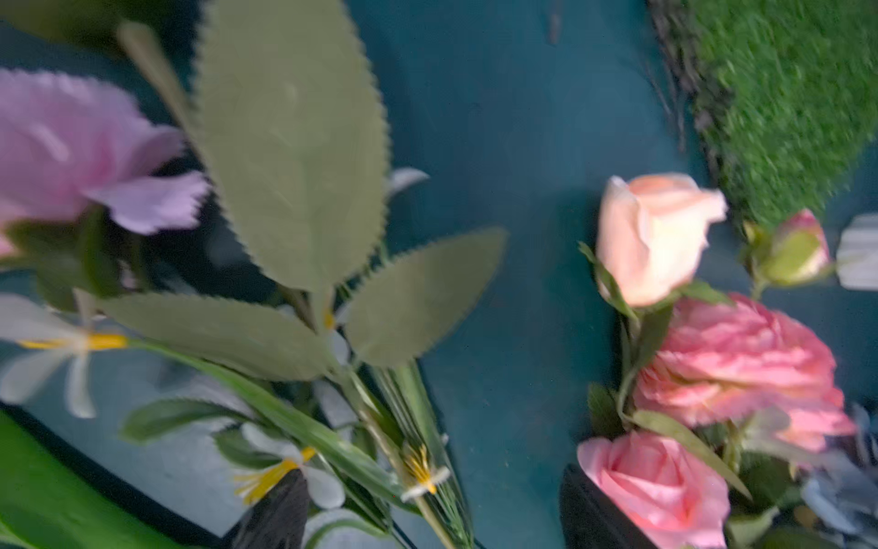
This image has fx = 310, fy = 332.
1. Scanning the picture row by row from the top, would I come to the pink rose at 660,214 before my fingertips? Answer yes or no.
yes
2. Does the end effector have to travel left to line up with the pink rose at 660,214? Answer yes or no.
no
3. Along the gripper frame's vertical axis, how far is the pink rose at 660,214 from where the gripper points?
up 61mm
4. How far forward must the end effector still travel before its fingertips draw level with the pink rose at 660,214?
about 60mm
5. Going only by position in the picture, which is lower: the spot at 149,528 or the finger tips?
the spot at 149,528
